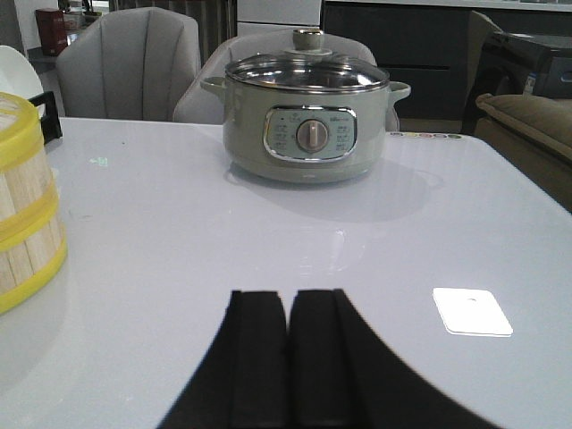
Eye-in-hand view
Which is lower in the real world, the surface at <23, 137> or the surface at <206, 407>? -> The surface at <23, 137>
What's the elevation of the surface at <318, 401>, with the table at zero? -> 19 cm
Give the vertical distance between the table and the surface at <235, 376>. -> 19 cm
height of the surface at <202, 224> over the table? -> 0 cm
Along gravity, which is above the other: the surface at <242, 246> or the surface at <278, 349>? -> The surface at <278, 349>
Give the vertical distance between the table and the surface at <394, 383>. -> 19 cm
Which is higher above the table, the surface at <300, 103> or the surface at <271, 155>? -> The surface at <300, 103>
